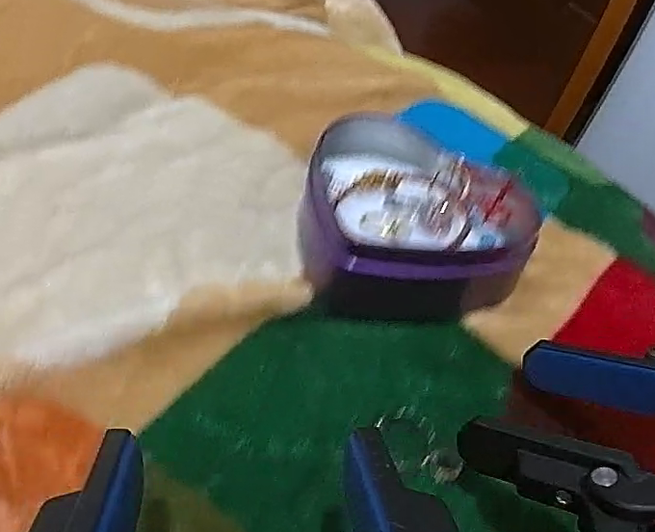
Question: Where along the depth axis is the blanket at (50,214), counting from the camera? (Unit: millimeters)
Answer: 226 mm

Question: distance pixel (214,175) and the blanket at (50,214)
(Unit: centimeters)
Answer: 7.5 cm

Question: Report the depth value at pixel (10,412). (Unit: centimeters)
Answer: 16.2 cm

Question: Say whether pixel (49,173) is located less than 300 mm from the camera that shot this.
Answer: Yep

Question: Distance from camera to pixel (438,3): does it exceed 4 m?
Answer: Nope

